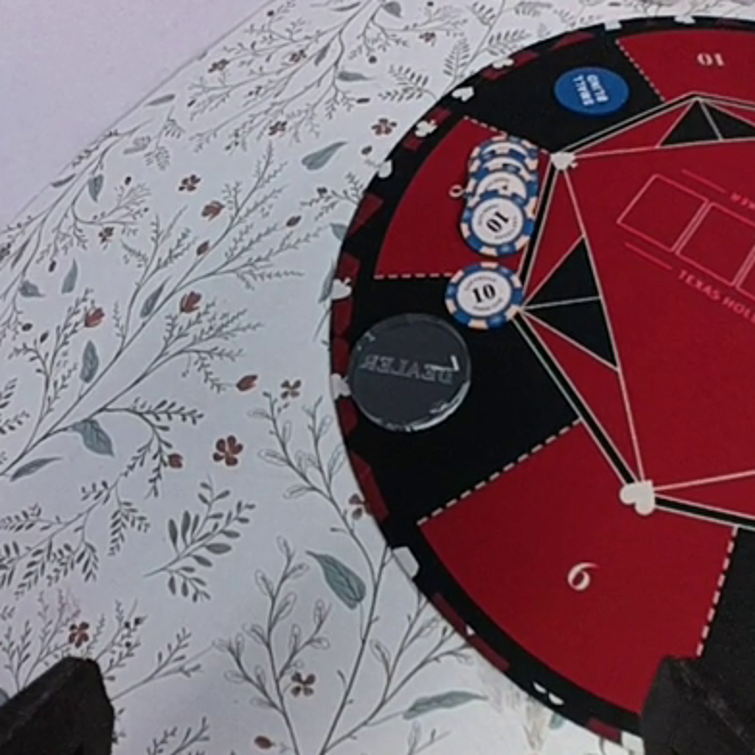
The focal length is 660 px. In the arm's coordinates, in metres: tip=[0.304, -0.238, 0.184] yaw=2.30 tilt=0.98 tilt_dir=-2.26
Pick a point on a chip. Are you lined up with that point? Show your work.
Chip: at (484, 299)
Spot straight below the gripper: (474, 702)
Error right in the image ≈ 0.018 m
Error up in the image ≈ 0.192 m
Image right, in the arm's axes = (cos(yaw), sin(yaw)) = (cos(2.30), sin(2.30)) = (-0.666, 0.746)
Image up, in the arm's axes = (-sin(yaw), cos(yaw)) = (-0.746, -0.666)
Move = error right · image right + error up · image up = 0.018 · (-0.666, 0.746) + 0.192 · (-0.746, -0.666) = (-0.155, -0.114) m
Goal = tip + move = (0.304, -0.238) + (-0.155, -0.114) = (0.149, -0.352) m
Distance to move = √((-0.155)² + (-0.114)²) = 0.192 m
Lined up (within 0.02 m)? 0.192 ≥ 0.02, so no
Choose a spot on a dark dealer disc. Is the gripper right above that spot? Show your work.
Dark dealer disc: at (411, 359)
Spot straight below the gripper: (474, 702)
Error right in the image ≈ -0.020 m
Error up in the image ≈ 0.160 m
Image right, in the arm's axes = (cos(yaw), sin(yaw)) = (cos(2.30), sin(2.30)) = (-0.666, 0.746)
Image up, in the arm's axes = (-sin(yaw), cos(yaw)) = (-0.746, -0.666)
Move = error right · image right + error up · image up = -0.020 · (-0.666, 0.746) + 0.160 · (-0.746, -0.666) = (-0.106, -0.121) m
Goal = tip + move = (0.304, -0.238) + (-0.106, -0.121) = (0.198, -0.359) m
Distance to move = √((-0.106)² + (-0.121)²) = 0.161 m
Lined up (within 0.02 m)? 0.161 ≥ 0.02, so no
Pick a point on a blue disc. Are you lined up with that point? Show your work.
Blue disc: at (592, 89)
Spot straight below the gripper: (474, 702)
Error right in the image ≈ 0.107 m
Error up in the image ≈ 0.344 m
Image right, in the arm's axes = (cos(yaw), sin(yaw)) = (cos(2.30), sin(2.30)) = (-0.666, 0.746)
Image up, in the arm's axes = (-sin(yaw), cos(yaw)) = (-0.746, -0.666)
Move = error right · image right + error up · image up = 0.107 · (-0.666, 0.746) + 0.344 · (-0.746, -0.666) = (-0.328, -0.149) m
Goal = tip + move = (0.304, -0.238) + (-0.328, -0.149) = (-0.024, -0.387) m
Distance to move = √((-0.328)² + (-0.149)²) = 0.360 m
Lined up (within 0.02 m)? 0.360 ≥ 0.02, so no
